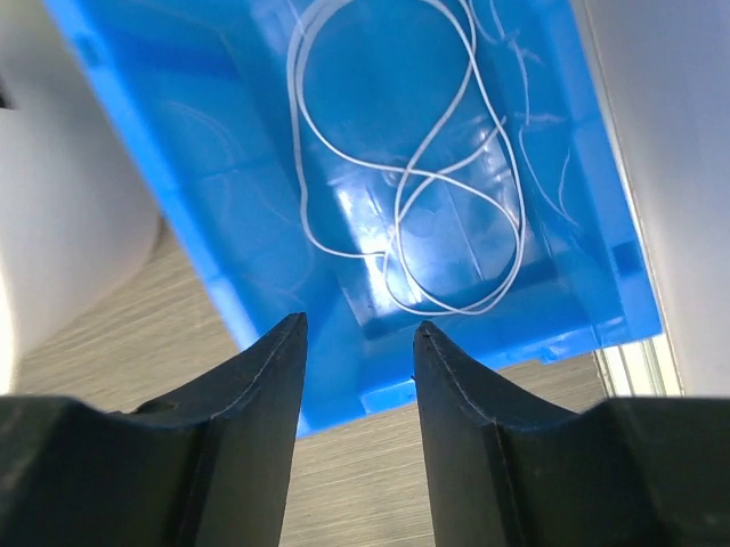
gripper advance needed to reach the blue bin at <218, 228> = 47 millimeters
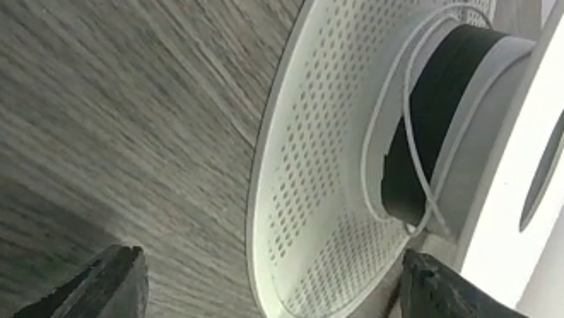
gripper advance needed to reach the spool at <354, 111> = 93 millimeters
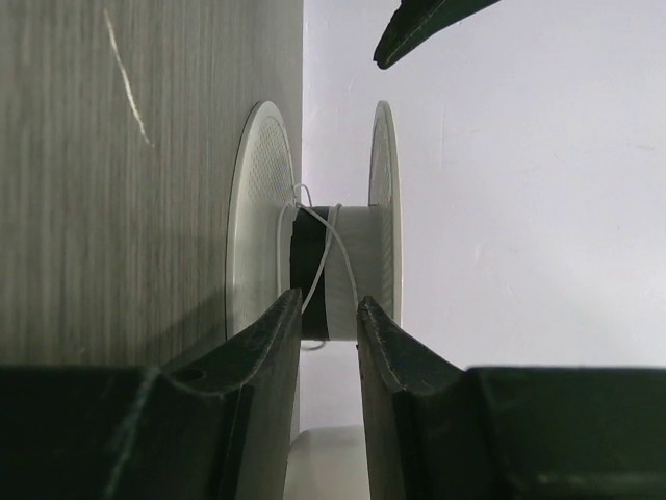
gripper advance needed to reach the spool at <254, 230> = 52 millimeters
